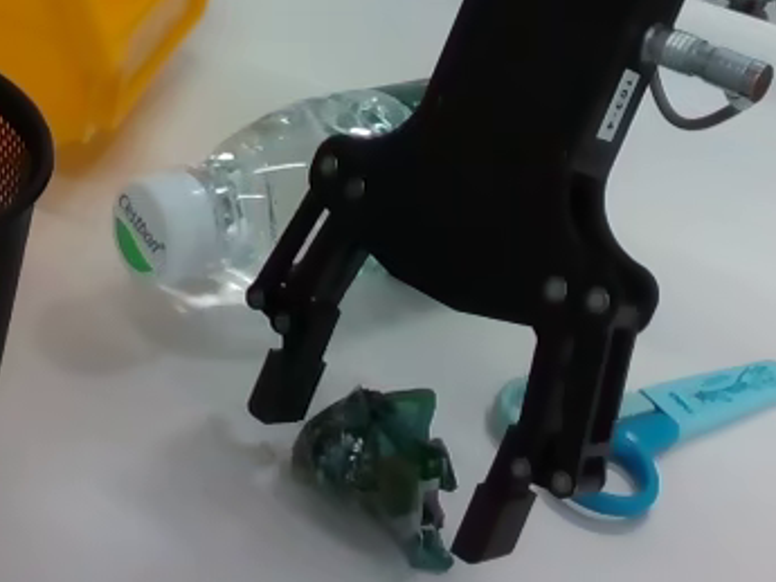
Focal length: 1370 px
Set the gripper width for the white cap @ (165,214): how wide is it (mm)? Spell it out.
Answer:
twenty-eight millimetres
